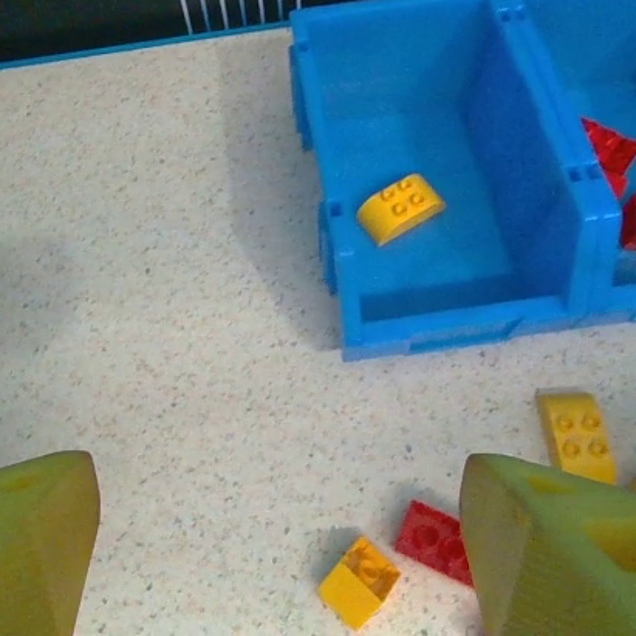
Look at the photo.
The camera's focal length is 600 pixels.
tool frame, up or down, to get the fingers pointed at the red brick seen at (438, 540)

Down.

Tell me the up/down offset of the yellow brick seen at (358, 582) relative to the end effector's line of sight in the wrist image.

Down by 241mm.

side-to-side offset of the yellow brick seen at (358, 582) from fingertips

Right by 47mm.

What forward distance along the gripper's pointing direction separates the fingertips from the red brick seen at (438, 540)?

173mm.

